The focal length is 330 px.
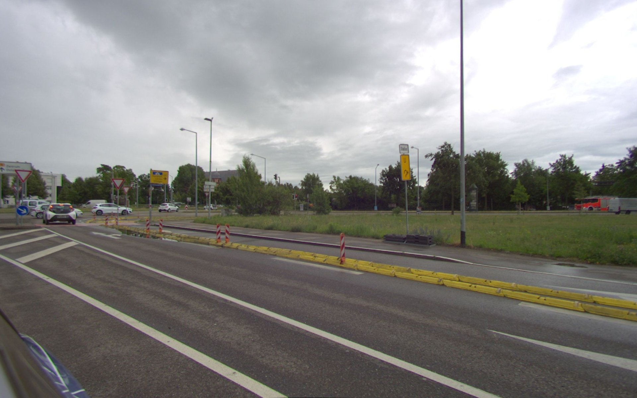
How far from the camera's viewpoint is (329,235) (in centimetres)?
1508

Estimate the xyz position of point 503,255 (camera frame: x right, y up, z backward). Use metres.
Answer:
(5.48, -1.62, -9.57)

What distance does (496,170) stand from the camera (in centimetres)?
7091

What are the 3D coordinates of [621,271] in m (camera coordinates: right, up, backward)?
(7.10, -1.65, -7.63)

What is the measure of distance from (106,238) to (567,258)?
16614mm

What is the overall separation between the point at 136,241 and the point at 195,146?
26910mm

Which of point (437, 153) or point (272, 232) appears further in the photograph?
point (437, 153)

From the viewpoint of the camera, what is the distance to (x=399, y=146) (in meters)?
11.6

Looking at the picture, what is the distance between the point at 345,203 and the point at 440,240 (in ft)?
222

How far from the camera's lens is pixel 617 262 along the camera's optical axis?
8264 millimetres

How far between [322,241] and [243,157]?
74.7 ft

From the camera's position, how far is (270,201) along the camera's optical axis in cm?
3257

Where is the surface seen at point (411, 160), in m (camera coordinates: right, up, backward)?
(3.56, 1.35, -12.09)

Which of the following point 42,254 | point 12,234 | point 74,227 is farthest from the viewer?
point 74,227

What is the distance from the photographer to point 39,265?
25.7ft

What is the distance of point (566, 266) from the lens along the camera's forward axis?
9.28 meters

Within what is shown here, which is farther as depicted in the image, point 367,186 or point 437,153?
point 367,186

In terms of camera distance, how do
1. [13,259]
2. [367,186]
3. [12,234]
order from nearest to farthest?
1. [13,259]
2. [12,234]
3. [367,186]

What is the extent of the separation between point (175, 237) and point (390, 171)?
6306 cm

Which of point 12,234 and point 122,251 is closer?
point 122,251

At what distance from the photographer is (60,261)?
8.27 meters

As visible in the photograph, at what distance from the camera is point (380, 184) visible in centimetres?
7463

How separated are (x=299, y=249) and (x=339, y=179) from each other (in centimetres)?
6671
